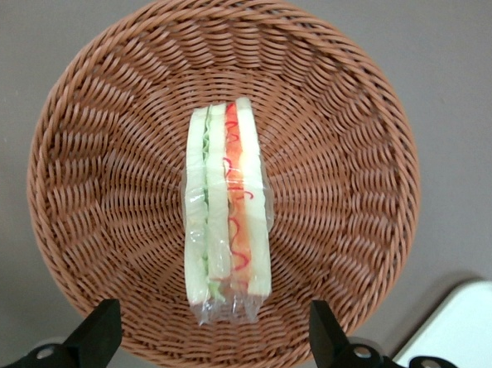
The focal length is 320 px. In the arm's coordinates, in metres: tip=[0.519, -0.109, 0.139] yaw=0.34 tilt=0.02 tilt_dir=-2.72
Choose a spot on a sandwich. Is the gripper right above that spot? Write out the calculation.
Sandwich: at (224, 211)
Where the gripper would land: (219, 298)
Offset right in the image ≈ 0.002 m
Offset up in the image ≈ 0.043 m
Image right, in the arm's axes = (cos(yaw), sin(yaw)) = (cos(0.34), sin(0.34)) = (0.943, 0.333)
Image up, in the arm's axes = (-sin(yaw), cos(yaw)) = (-0.333, 0.943)
Move = offset right × image right + offset up × image up = 0.002 × (0.943, 0.333) + 0.043 × (-0.333, 0.943) = (-0.012, 0.041) m
Target = tip + move = (0.519, -0.109) + (-0.012, 0.041) = (0.507, -0.068) m
Distance to move = √((-0.012)² + 0.041²) = 0.043 m
Lined up (within 0.02 m)? 0.043 ≥ 0.02, so no
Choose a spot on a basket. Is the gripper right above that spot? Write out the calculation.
Basket: at (347, 149)
Where the gripper would land: (219, 298)
Offset right in the image ≈ 0.099 m
Offset up in the image ≈ 0.077 m
Image right, in the arm's axes = (cos(yaw), sin(yaw)) = (cos(0.34), sin(0.34)) = (0.943, 0.333)
Image up, in the arm's axes = (-sin(yaw), cos(yaw)) = (-0.333, 0.943)
Move = offset right × image right + offset up × image up = 0.099 × (0.943, 0.333) + 0.077 × (-0.333, 0.943) = (0.068, 0.106) m
Target = tip + move = (0.519, -0.109) + (0.068, 0.106) = (0.587, -0.003) m
Distance to move = √(0.068² + 0.106²) = 0.126 m
Lined up (within 0.02 m)? 0.126 ≥ 0.02, so no
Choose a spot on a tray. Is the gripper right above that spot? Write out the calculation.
Tray: at (463, 332)
Where the gripper would land: (219, 298)
Offset right in the image ≈ 0.228 m
Offset up in the image ≈ -0.103 m
Image right, in the arm's axes = (cos(yaw), sin(yaw)) = (cos(0.34), sin(0.34)) = (0.943, 0.333)
Image up, in the arm's axes = (-sin(yaw), cos(yaw)) = (-0.333, 0.943)
Move = offset right × image right + offset up × image up = 0.228 × (0.943, 0.333) + (-0.103) × (-0.333, 0.943) = (0.249, -0.021) m
Target = tip + move = (0.519, -0.109) + (0.249, -0.021) = (0.768, -0.130) m
Distance to move = √(0.249² + (-0.021)²) = 0.250 m
Lined up (within 0.02 m)? 0.250 ≥ 0.02, so no
